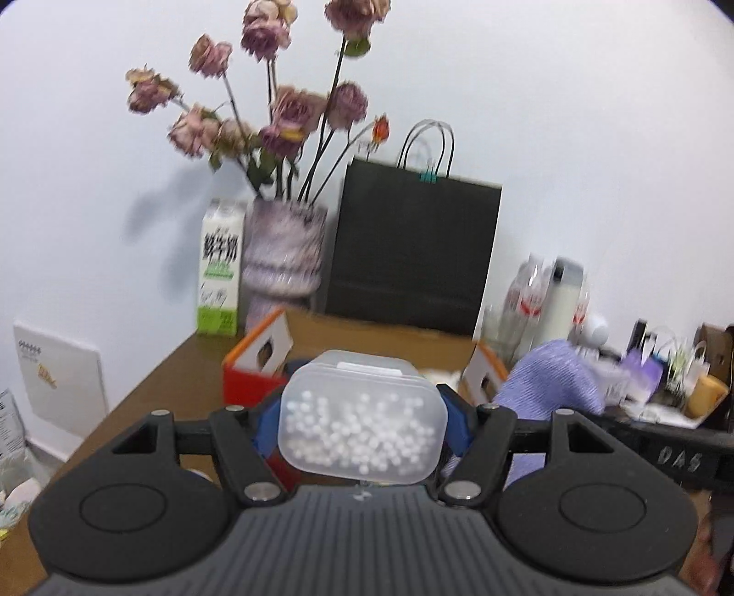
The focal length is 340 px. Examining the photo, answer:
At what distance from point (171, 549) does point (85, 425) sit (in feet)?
3.65

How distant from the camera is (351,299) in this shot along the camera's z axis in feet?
1.81

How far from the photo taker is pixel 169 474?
0.189 ft

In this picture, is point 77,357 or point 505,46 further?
point 77,357

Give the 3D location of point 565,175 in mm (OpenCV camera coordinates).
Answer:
(438, -287, 614)

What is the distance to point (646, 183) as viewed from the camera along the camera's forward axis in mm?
616

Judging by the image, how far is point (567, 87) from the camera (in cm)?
55.7

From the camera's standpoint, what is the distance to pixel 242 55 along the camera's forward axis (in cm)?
52.8

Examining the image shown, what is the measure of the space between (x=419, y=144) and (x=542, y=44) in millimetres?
425

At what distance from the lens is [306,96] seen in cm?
37.2

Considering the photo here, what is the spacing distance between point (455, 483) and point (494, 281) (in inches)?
26.24

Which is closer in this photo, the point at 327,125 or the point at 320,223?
the point at 327,125

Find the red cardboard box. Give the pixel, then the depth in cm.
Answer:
[247, 383], 32.7 cm

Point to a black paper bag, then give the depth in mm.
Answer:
(413,256), 544 mm

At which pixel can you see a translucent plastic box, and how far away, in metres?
[362,426], 0.117 metres

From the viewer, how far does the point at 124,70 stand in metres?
0.50

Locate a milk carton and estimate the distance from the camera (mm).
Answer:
(219, 271), 540 mm

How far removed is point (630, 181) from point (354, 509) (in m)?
0.94

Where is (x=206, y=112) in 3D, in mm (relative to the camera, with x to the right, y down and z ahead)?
(-215, -264, 374)

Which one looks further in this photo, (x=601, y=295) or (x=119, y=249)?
(x=601, y=295)

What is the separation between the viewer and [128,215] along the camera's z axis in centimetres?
60.0
